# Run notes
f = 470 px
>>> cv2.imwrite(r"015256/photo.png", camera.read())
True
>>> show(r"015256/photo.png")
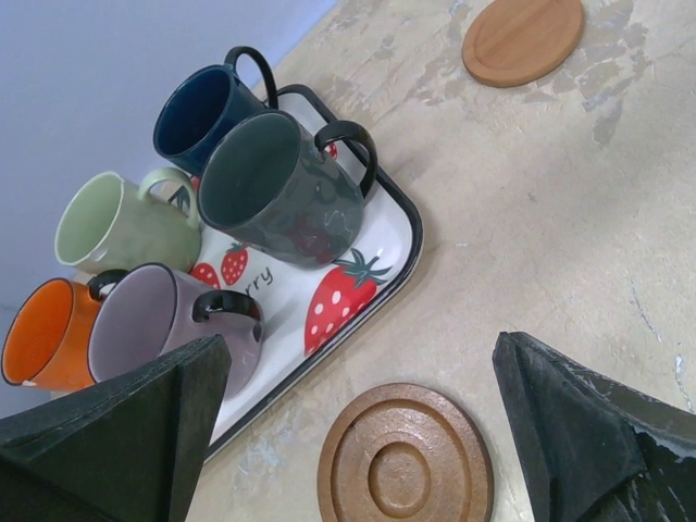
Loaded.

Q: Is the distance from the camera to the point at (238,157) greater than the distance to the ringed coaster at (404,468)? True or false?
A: True
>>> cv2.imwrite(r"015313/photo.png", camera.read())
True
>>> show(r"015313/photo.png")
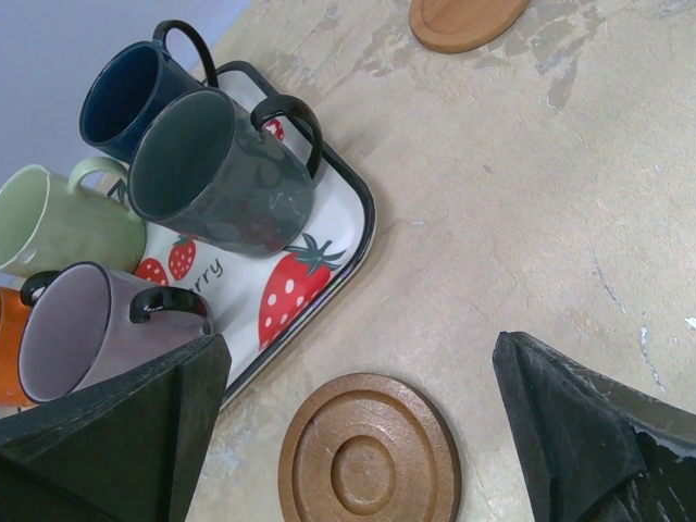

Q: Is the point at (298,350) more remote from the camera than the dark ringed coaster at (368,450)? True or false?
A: True
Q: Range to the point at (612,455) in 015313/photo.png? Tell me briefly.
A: Roughly 0.074 metres from the viewpoint.
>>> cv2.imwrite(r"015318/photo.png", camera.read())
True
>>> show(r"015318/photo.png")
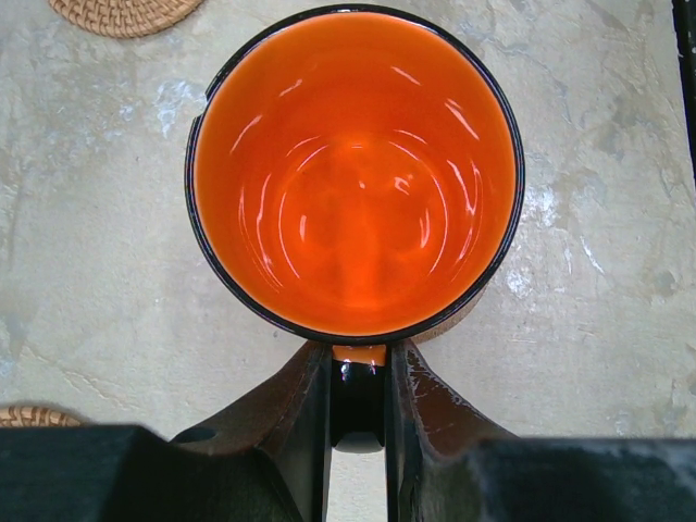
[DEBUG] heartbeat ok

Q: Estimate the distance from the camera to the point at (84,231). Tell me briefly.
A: The depth is 0.245 metres.
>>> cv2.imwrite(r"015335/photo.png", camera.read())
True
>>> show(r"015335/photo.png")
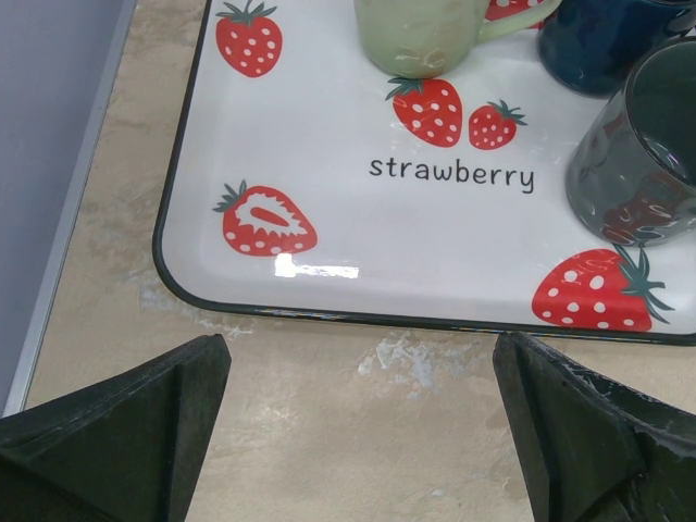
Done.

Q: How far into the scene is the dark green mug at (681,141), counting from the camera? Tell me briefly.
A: Its depth is about 0.273 metres.
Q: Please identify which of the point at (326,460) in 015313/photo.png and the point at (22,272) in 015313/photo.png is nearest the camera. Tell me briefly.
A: The point at (326,460) in 015313/photo.png.
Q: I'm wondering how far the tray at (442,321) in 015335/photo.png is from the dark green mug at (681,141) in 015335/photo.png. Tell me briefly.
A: Roughly 0.188 metres.
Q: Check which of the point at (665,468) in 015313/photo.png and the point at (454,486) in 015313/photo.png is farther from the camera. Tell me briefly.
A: The point at (454,486) in 015313/photo.png sits farther back.
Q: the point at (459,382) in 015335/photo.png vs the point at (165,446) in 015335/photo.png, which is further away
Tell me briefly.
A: The point at (459,382) in 015335/photo.png lies farther out.
